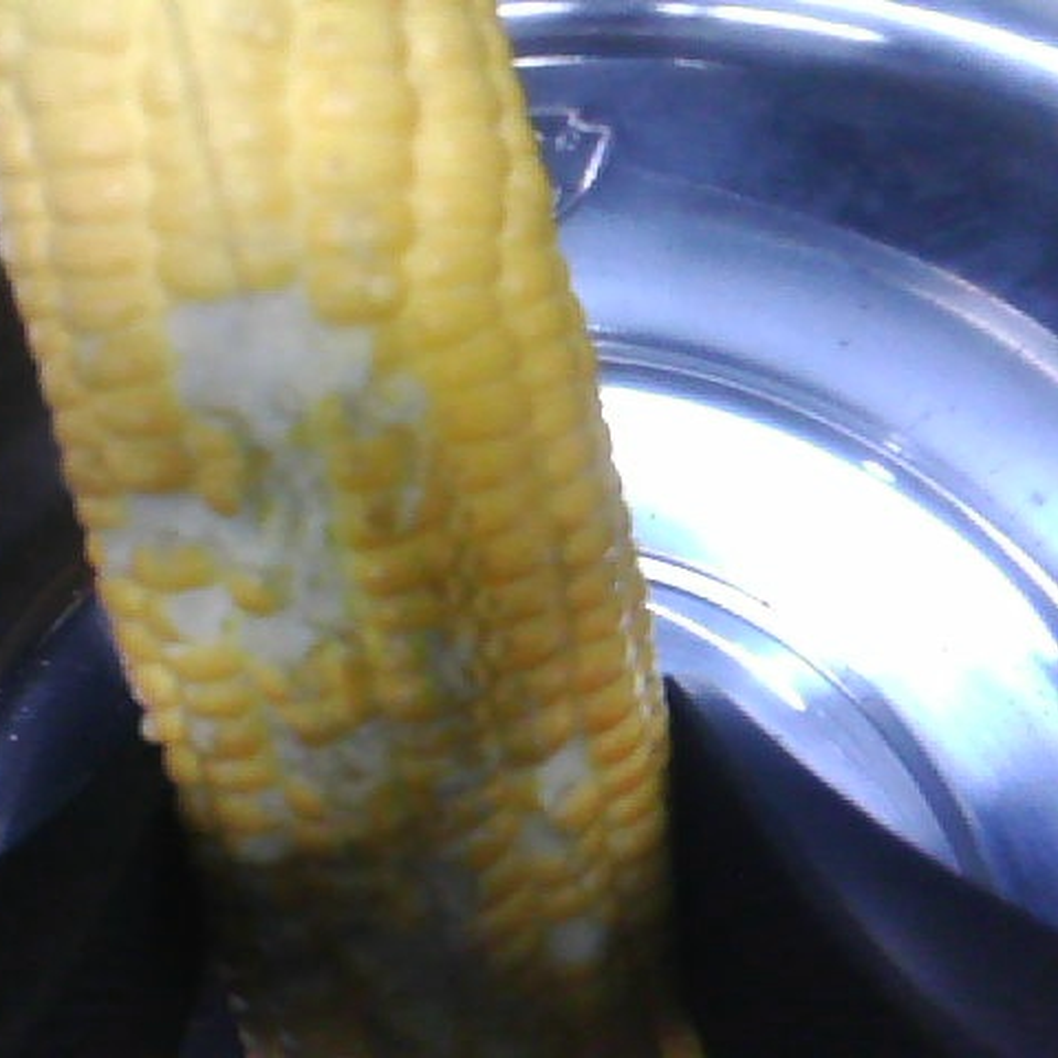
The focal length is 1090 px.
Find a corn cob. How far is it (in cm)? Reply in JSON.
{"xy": [300, 314], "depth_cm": 8.5}
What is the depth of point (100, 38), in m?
0.078
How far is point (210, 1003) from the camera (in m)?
0.106
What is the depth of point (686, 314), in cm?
16.6
